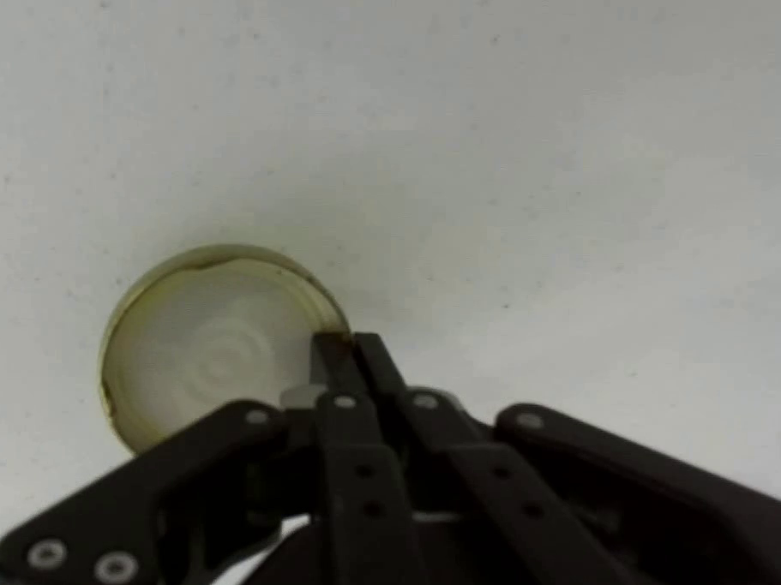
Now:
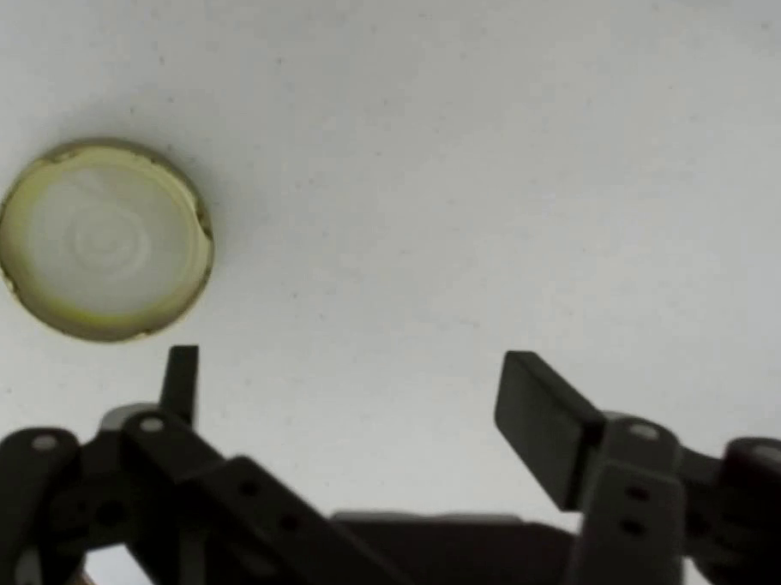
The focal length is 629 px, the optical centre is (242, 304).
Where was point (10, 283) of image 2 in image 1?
moved
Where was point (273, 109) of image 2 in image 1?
out of view
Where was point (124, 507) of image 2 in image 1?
on the gripper
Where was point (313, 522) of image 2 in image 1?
on the gripper
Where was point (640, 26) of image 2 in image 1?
out of view
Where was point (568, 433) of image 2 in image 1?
on the gripper
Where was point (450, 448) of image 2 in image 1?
out of view
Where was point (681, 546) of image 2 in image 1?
on the gripper
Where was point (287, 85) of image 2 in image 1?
out of view
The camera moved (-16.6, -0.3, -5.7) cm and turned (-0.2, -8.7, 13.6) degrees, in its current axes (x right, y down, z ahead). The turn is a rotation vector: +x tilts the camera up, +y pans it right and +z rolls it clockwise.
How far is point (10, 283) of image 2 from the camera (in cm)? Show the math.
In image 1: it moved, so can't triangulate
Estimated depth ≈ 19.7 cm
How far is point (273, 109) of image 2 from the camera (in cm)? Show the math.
In image 1: out of view, so can't triangulate
Estimated depth ≈ 18.7 cm
